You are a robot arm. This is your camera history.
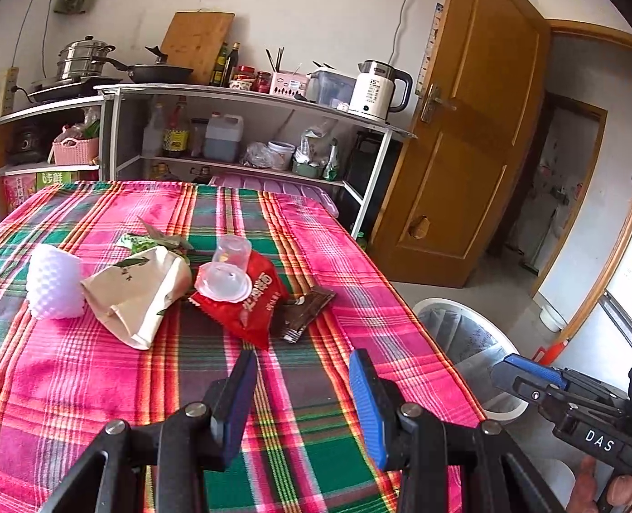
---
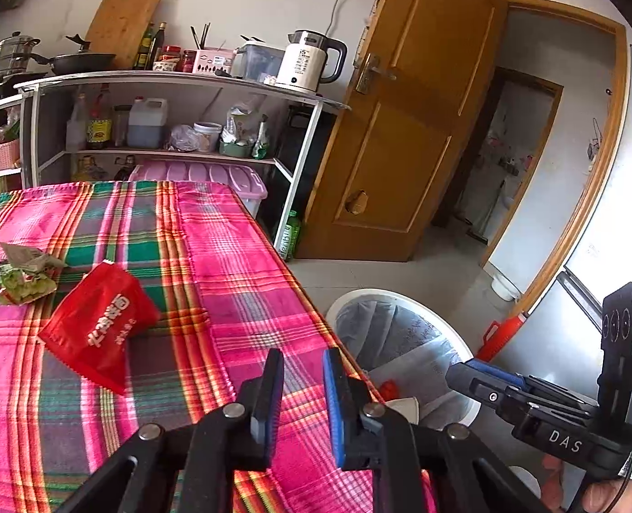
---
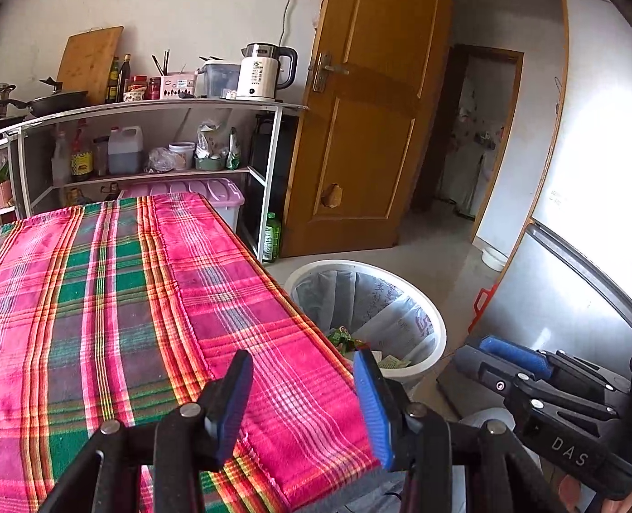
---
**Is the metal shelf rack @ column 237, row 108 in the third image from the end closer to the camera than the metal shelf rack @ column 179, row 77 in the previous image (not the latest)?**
Nope.

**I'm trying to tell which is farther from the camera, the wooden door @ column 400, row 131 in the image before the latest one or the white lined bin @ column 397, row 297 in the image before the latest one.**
The wooden door.

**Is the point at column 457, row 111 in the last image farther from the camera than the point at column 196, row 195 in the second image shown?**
Yep.

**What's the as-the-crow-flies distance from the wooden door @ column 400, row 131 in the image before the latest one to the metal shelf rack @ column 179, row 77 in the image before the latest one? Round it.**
Around 0.92 meters.

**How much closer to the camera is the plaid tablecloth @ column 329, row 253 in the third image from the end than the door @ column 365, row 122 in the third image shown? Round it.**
0.82 meters.

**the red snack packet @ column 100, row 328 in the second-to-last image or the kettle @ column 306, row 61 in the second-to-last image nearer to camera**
The red snack packet.

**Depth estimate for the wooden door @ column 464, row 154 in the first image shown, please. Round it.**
Around 1.13 meters.

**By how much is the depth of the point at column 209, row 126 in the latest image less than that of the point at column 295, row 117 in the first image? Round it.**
0.27 meters.

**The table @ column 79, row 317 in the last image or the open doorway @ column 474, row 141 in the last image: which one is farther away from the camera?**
The open doorway.

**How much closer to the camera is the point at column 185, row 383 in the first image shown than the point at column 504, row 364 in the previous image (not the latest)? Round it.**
0.43 meters.

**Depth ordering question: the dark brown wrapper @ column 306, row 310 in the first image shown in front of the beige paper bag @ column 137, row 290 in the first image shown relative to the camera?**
Nope.

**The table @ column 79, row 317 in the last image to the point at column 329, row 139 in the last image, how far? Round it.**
Around 1.17 meters.

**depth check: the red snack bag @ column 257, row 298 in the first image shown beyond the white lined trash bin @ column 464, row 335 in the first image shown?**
Nope.

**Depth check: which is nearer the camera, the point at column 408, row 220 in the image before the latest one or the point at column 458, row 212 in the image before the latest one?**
The point at column 408, row 220 in the image before the latest one.

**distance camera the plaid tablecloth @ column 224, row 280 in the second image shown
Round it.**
Around 0.27 meters.

